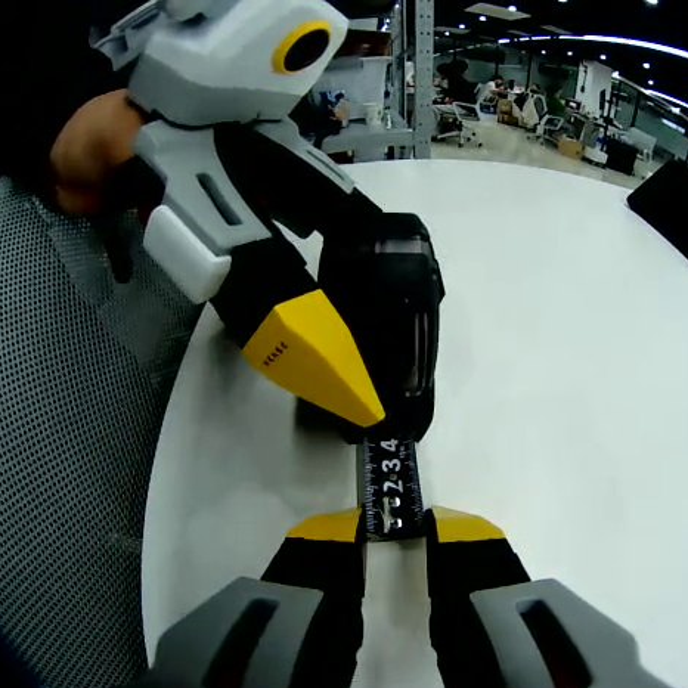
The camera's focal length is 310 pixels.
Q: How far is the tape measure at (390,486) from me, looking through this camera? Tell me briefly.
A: Along the camera's viewing axis, the tape measure at (390,486) is 11.3cm out.
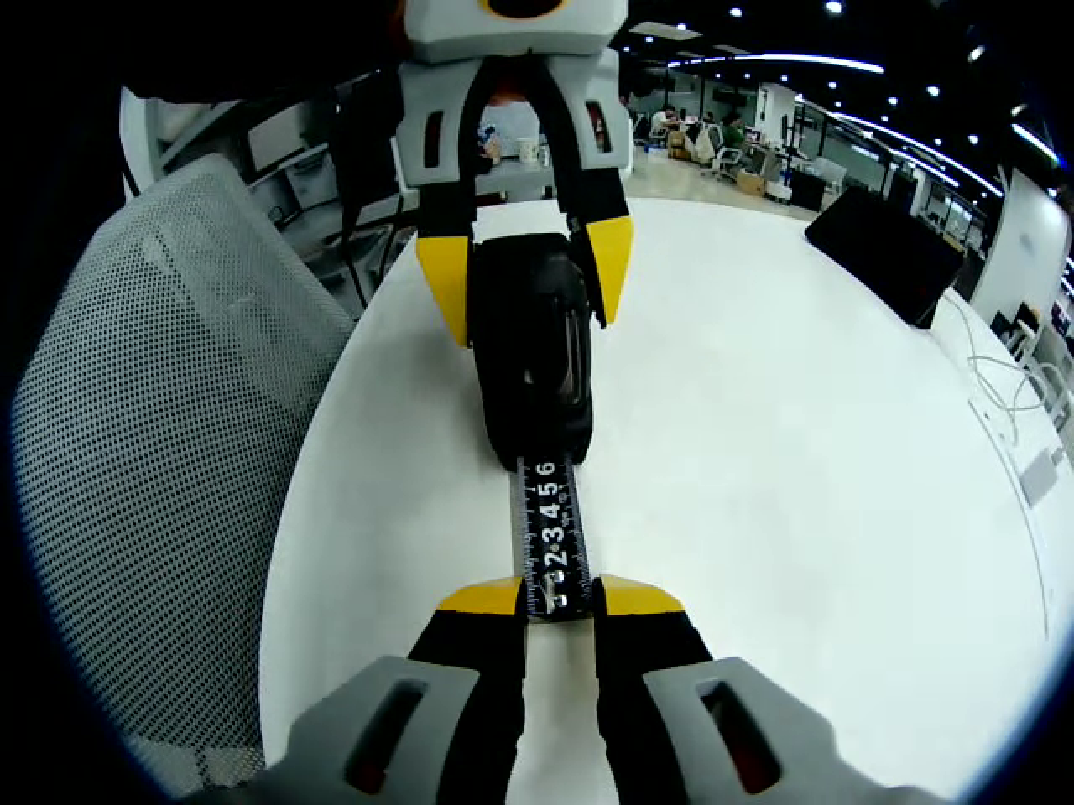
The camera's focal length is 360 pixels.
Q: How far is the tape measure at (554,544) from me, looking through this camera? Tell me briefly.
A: Along the camera's viewing axis, the tape measure at (554,544) is 12.3cm out.
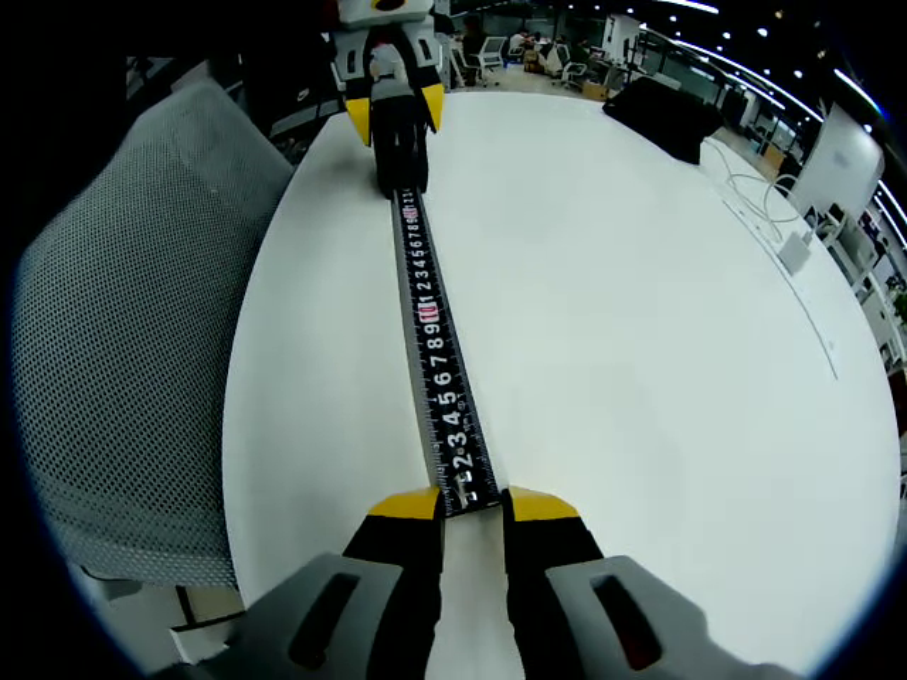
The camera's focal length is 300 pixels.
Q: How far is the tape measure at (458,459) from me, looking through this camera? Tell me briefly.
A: Along the camera's viewing axis, the tape measure at (458,459) is 12.3cm out.
